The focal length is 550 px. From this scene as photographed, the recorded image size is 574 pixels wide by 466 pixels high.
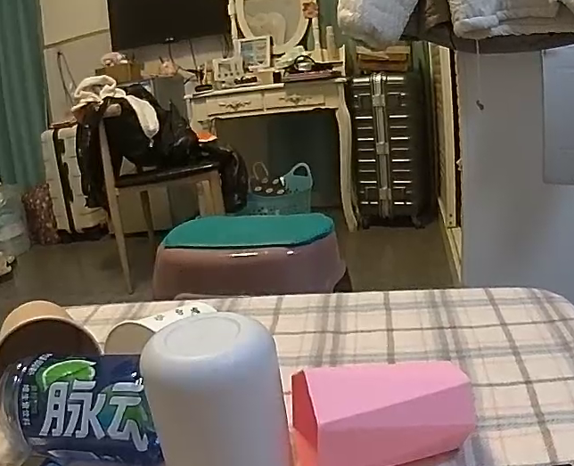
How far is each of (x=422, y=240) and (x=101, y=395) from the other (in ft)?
7.111

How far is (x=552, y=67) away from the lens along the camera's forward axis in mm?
1265

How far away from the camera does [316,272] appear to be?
0.908 meters

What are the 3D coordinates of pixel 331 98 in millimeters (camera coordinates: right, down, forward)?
(192, -602, 2399)

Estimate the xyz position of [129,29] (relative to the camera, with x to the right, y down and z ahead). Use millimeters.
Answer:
(-878, -1160, 2868)

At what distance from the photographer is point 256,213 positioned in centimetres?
208.5

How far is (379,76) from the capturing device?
7.656 feet

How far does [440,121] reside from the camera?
223.2cm

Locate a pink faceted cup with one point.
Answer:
[380, 419]

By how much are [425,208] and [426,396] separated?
92.34 inches

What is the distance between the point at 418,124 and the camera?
7.776 feet

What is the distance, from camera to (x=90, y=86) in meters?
2.003

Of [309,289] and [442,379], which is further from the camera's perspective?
[309,289]

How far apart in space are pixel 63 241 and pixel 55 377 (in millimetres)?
2895

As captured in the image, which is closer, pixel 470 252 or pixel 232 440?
pixel 232 440

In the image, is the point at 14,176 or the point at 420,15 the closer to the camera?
the point at 420,15

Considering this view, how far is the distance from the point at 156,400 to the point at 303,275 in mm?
650

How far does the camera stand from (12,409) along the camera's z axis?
30.7 centimetres
